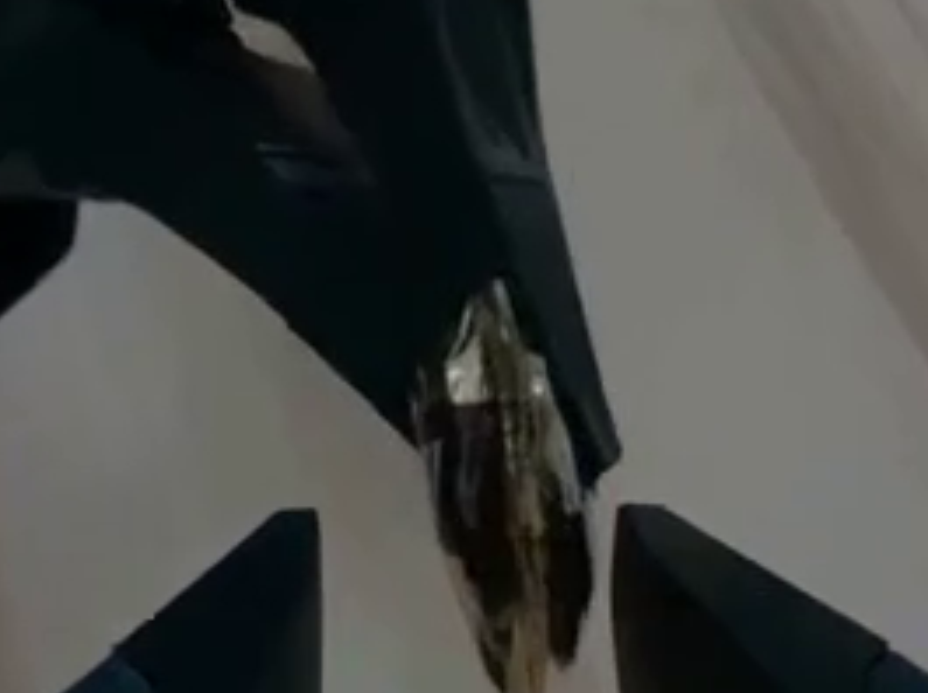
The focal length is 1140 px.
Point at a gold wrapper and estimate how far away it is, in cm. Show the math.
Pixel: (488, 418)
Edge pixels: (440, 521), (574, 482)
Apparent span = √((574 − 440)² + (521 − 482)²) = 140 px
Real span ≈ 1.3 cm
Depth = focal length × real span / apparent span = 1140 × 1.3 / 140 = 10.6 cm
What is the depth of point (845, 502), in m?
0.276
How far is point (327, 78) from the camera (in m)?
0.123
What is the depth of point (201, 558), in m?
0.276
